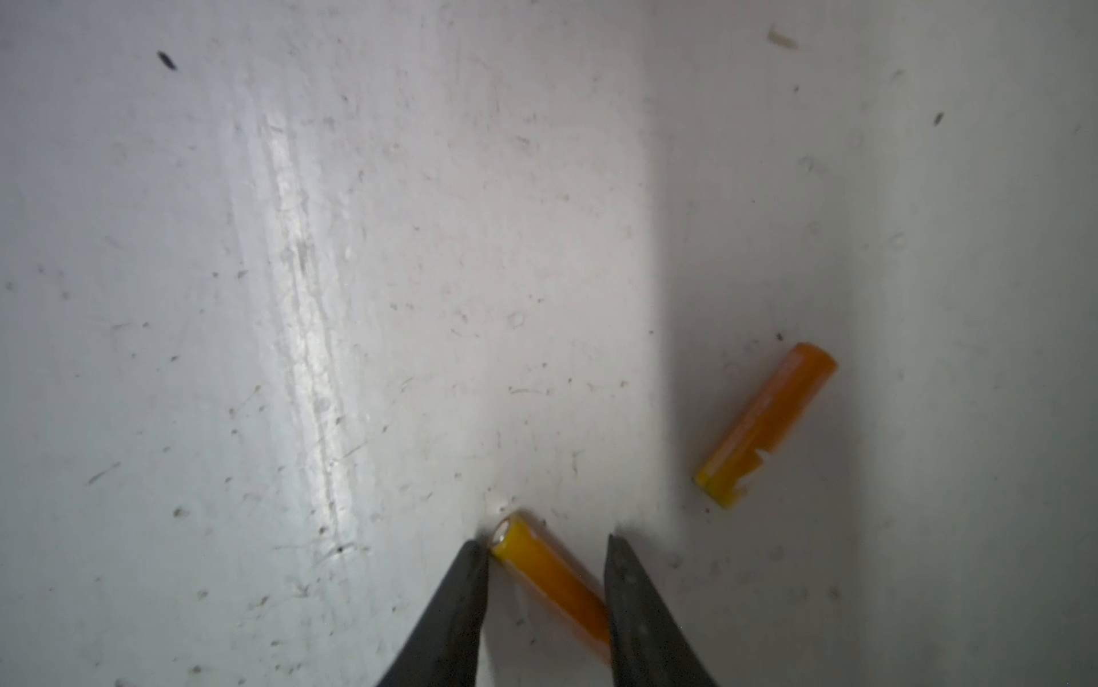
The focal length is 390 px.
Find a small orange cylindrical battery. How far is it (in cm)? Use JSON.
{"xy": [775, 409], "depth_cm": 9.3}
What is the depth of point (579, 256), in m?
0.09
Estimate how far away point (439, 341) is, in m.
0.09
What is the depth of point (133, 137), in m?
0.08
